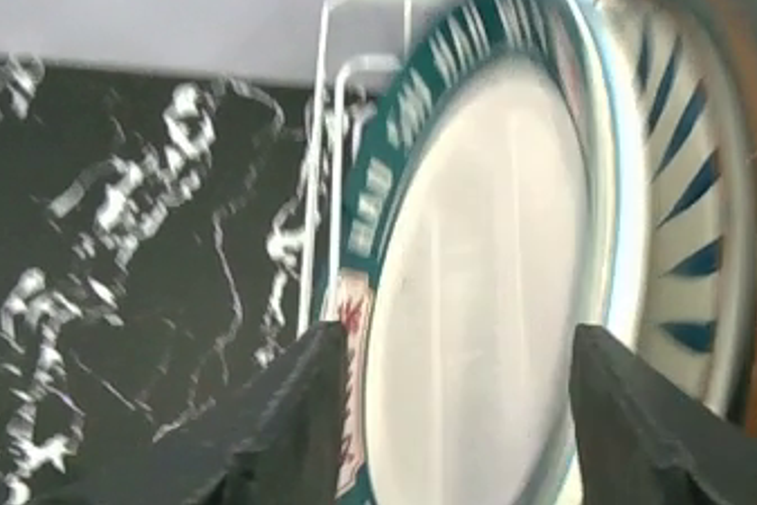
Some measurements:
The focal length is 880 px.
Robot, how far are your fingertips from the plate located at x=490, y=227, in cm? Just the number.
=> 12.7
